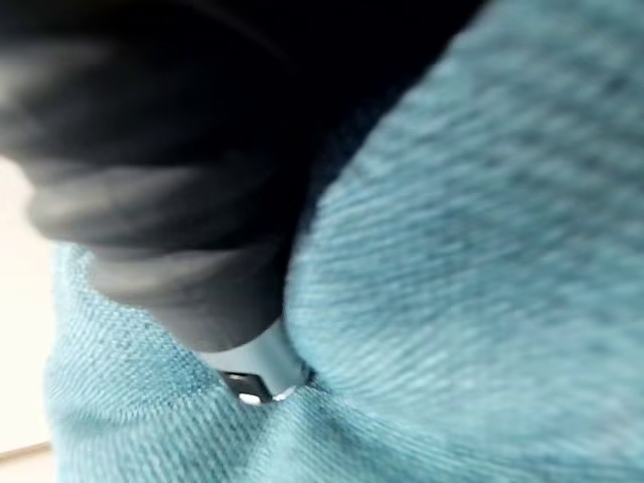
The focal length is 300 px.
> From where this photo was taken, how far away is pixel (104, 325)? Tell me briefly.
Pixel (104, 325) sits about 3.6 inches away.
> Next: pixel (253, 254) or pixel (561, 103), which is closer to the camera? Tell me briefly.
The closer one is pixel (561, 103).
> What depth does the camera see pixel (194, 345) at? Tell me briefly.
Close to 3.1 inches.
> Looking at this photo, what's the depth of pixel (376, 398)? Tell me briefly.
2.7 inches, roughly.
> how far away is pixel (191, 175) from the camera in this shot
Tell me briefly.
Roughly 1.9 inches from the viewpoint.
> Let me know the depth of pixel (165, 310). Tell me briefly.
I'd estimate 2.6 inches.
